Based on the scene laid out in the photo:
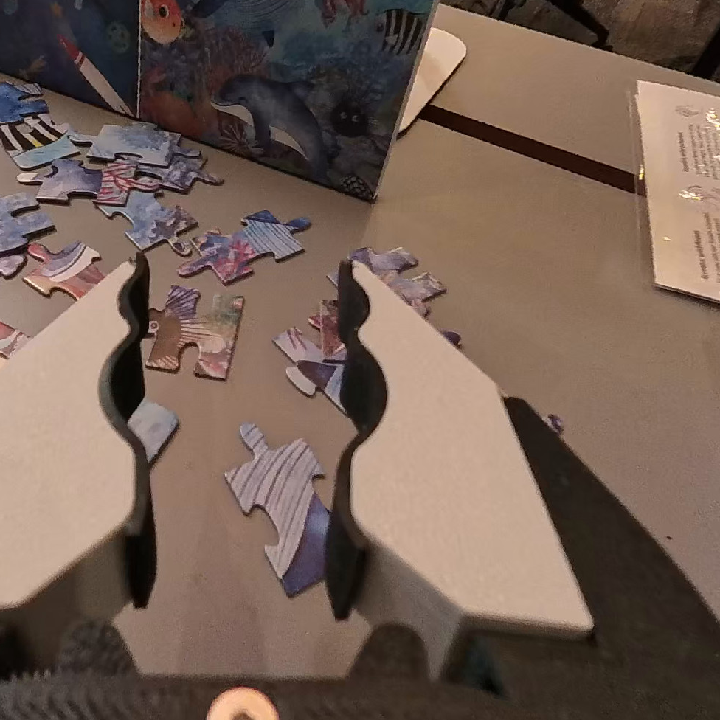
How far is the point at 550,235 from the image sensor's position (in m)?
0.336

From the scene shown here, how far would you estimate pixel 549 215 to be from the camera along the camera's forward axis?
1.137 ft

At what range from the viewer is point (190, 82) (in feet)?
1.012

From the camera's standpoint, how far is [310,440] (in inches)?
9.13

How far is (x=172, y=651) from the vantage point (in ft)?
0.586

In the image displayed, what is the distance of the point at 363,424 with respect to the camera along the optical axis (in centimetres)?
10.9

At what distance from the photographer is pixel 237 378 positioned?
24.1 centimetres

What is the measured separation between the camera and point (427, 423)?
91mm

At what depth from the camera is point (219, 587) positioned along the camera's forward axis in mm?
193
